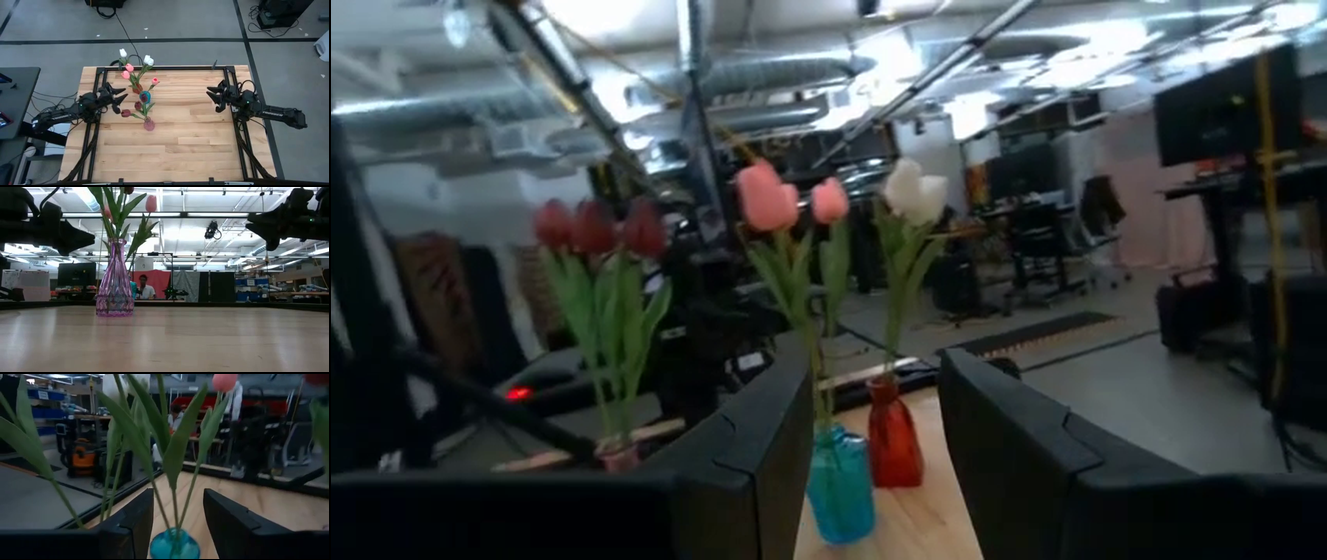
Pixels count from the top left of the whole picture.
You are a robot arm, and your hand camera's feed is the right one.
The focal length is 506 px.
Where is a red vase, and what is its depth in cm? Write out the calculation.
Position in the image: (894, 434)
Endpoints: (885, 375), (899, 486)
Apparent size = sqrt((899 - 885)^2 + (486 - 375)^2) = 112 px
True size: about 11.6 cm
Distance = focal length * true size / apparent size = 506 * 11.6 / 112 = 52.4 cm
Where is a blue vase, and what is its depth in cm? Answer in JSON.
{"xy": [842, 482], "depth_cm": 44.0}
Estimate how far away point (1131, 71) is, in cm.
511.3
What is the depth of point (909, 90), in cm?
505.9
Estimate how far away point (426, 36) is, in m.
3.384
